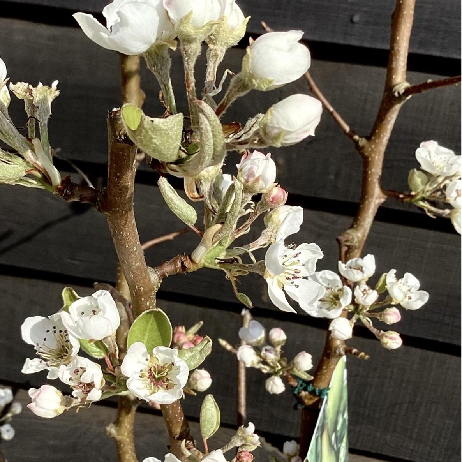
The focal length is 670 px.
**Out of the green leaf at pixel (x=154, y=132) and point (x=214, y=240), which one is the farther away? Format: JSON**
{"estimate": "point (x=214, y=240)"}

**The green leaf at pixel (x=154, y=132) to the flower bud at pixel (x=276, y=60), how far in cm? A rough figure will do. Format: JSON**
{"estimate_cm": 6}

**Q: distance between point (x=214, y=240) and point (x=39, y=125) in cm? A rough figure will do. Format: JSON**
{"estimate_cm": 9}

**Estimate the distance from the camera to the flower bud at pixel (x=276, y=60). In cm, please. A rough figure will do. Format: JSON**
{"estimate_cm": 26}

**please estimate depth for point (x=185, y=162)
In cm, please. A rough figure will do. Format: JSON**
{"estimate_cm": 25}

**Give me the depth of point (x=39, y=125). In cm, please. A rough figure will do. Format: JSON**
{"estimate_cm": 28}

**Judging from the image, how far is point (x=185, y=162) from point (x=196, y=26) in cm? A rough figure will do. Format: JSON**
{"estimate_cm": 5}

